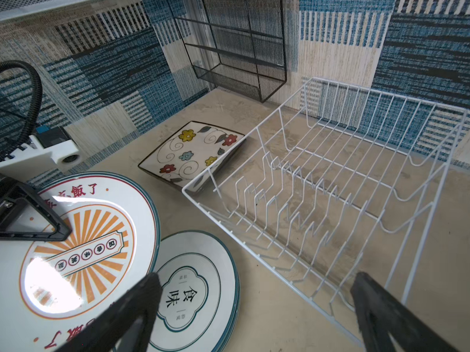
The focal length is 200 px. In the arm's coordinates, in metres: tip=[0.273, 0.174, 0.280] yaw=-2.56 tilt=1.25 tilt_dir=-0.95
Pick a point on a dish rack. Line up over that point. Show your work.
Dish rack: pixel (314, 189)
Spot straight below the gripper: (277, 350)
Error right in the picture ≈ 0.103 m
Error up in the picture ≈ 0.260 m
Picture right, in the arm's axes = (cos(yaw), sin(yaw)) = (cos(-2.56), sin(-2.56)) = (-0.836, -0.549)
Picture up, in the arm's axes = (-sin(yaw), cos(yaw)) = (0.549, -0.836)
Move = error right · picture right + error up · picture up = 0.103 · (-0.836, -0.549) + 0.260 · (0.549, -0.836) = (0.057, -0.274) m
Target = tip + move = (0.273, 0.174) + (0.057, -0.274) = (0.330, -0.100) m
Distance to move = √(0.057² + (-0.274)²) = 0.280 m
Lined up before the move (within 0.02 m)? 0.280 ≥ 0.02, so no
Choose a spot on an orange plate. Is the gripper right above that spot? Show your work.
Orange plate: pixel (106, 213)
Spot straight below the gripper: (277, 350)
Error right in the picture ≈ -0.215 m
Error up in the picture ≈ 0.124 m
Picture right, in the arm's axes = (cos(yaw), sin(yaw)) = (cos(-2.56), sin(-2.56)) = (-0.836, -0.549)
Picture up, in the arm's axes = (-sin(yaw), cos(yaw)) = (0.549, -0.836)
Move = error right · picture right + error up · picture up = -0.215 · (-0.836, -0.549) + 0.124 · (0.549, -0.836) = (0.248, 0.014) m
Target = tip + move = (0.273, 0.174) + (0.248, 0.014) = (0.521, 0.188) m
Distance to move = √(0.248² + 0.014²) = 0.248 m
Lined up (within 0.02 m)? 0.248 ≥ 0.02, so no
